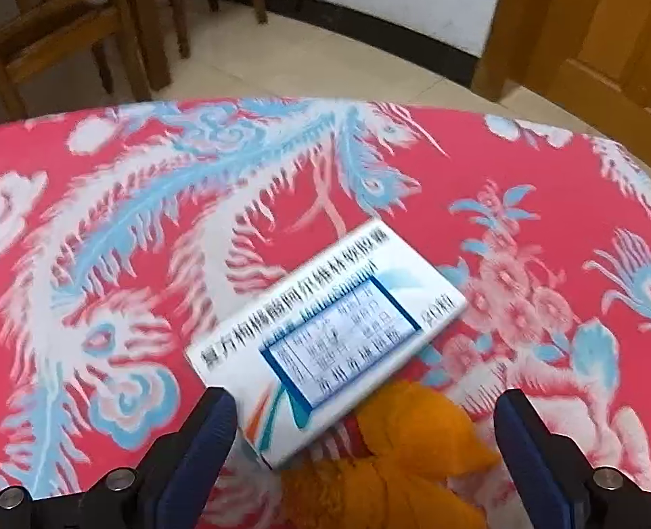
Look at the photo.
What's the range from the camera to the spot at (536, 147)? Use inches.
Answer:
9.3
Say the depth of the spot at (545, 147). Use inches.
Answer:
9.3
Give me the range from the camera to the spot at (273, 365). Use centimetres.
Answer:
13.5
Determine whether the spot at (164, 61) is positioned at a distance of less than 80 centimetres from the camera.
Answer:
No.
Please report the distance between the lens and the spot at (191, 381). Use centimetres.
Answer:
14.7
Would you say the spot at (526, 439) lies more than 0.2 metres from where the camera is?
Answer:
No.
